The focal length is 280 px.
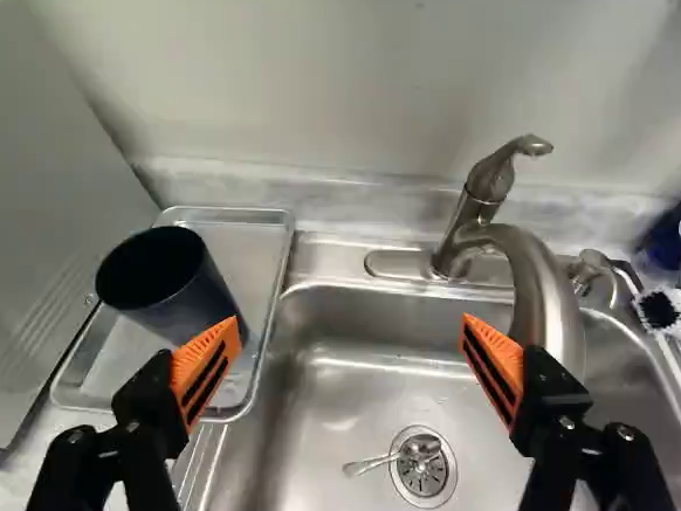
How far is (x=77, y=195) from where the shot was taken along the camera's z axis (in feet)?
1.114

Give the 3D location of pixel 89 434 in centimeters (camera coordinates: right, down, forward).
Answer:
(-9.5, 6.8, 10.5)

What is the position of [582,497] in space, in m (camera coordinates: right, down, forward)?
(0.373, 0.375, 0.406)

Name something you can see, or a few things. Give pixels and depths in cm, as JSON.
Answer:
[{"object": "dark cup", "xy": [190, 288], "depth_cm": 23.1}, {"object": "drain", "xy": [433, 490], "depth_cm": 44.5}]

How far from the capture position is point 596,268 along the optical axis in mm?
380

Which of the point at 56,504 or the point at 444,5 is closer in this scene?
the point at 56,504

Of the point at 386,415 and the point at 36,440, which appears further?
the point at 386,415

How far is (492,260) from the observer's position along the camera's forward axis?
0.447 metres

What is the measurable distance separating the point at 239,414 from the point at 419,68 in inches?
17.14

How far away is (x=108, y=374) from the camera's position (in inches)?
13.67

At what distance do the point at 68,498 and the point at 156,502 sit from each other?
2.8 cm

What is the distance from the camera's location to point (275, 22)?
30.9 centimetres

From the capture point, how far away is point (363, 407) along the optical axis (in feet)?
1.668

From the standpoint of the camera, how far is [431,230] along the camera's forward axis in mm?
485

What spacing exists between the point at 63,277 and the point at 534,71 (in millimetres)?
594

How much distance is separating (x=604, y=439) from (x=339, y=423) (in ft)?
1.542

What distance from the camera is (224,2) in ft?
0.986

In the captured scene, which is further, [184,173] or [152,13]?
[184,173]
